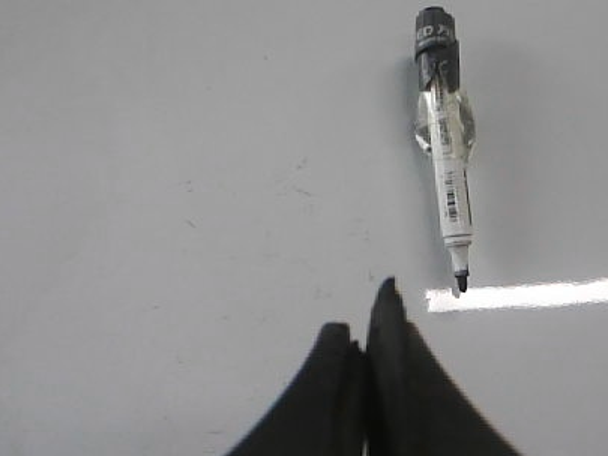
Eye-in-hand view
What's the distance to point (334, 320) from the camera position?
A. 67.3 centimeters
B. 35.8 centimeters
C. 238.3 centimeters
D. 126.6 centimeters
B
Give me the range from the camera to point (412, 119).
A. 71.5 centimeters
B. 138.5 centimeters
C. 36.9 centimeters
C
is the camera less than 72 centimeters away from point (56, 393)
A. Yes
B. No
A
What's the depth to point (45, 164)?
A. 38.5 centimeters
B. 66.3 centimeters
A
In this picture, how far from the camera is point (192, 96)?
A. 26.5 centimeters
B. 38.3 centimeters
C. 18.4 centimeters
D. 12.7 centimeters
B
